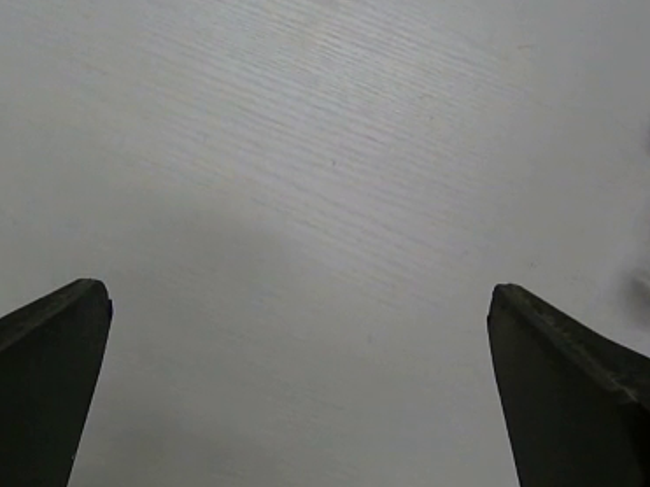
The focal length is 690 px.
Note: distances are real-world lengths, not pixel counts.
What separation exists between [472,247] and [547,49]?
114 millimetres

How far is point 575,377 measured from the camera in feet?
0.32

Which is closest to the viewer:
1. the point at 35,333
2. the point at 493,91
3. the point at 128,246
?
the point at 35,333

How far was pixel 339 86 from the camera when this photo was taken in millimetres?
349

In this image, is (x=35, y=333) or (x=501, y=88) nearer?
(x=35, y=333)

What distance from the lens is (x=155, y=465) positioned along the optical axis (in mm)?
345

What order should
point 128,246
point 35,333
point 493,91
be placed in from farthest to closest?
point 493,91 > point 128,246 > point 35,333

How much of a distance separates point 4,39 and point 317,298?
0.648 ft

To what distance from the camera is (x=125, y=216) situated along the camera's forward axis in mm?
336

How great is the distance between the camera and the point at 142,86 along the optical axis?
0.33 meters

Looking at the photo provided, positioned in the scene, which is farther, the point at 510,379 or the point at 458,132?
the point at 458,132

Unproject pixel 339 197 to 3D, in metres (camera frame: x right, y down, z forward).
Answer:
(0.007, -0.024, 0.352)

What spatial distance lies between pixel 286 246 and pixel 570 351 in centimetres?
25.3

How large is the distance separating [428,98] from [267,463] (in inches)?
8.07

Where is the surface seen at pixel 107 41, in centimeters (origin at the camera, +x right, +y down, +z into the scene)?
(-10.6, -9.8, 33.0)

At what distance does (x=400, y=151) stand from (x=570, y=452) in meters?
0.27

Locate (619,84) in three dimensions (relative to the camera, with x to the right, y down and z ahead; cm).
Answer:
(16.2, -8.7, 37.4)

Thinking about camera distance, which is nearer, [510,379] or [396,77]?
[510,379]

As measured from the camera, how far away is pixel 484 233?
36.6cm

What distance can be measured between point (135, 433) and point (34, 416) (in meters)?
0.24

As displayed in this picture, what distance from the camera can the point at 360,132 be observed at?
35.2cm

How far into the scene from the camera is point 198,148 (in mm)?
340

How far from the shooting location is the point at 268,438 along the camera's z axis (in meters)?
0.35
